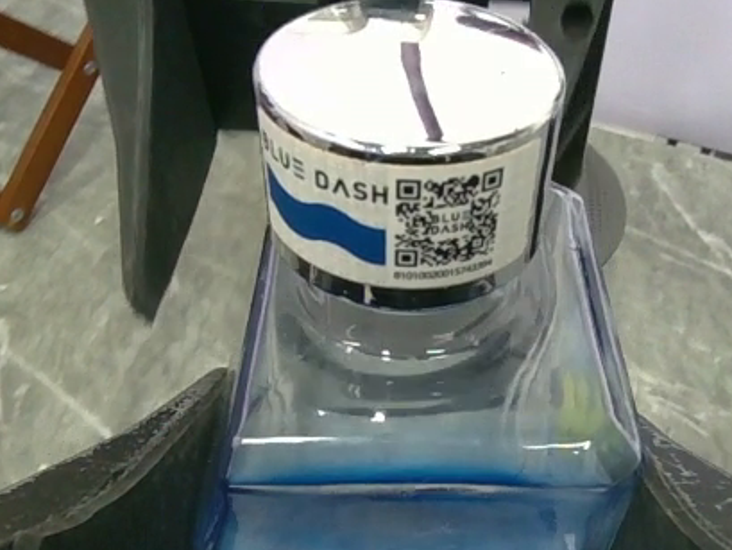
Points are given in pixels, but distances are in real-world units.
pixel (518, 266) to pixel (478, 432) dist ... 2.3 centimetres
sensor-to-pixel (632, 520) distance ... 10.0 centimetres
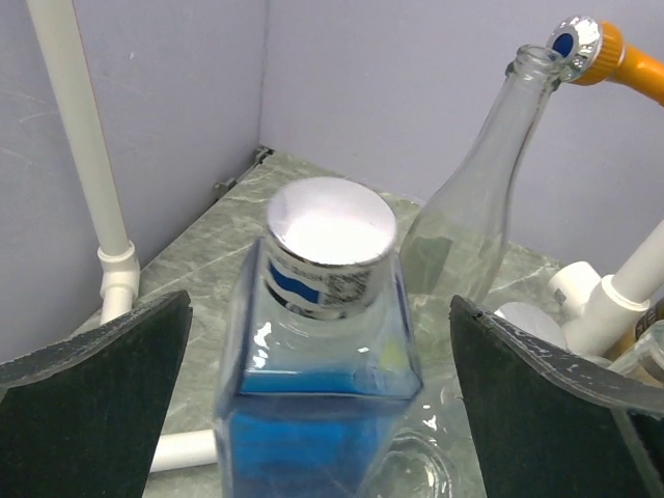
pixel (362, 418) to pixel (172, 190) dist ... 44.8 centimetres
sensor-to-pixel (172, 190) distance ... 52.3 centimetres
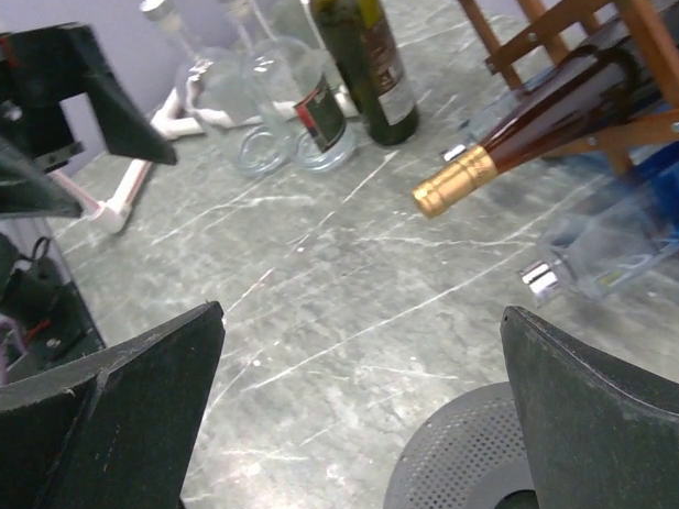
pixel (364, 279) to pixel (198, 462) dist ... 24.7 centimetres
sensor-to-pixel (20, 176) distance ... 31.7 centimetres
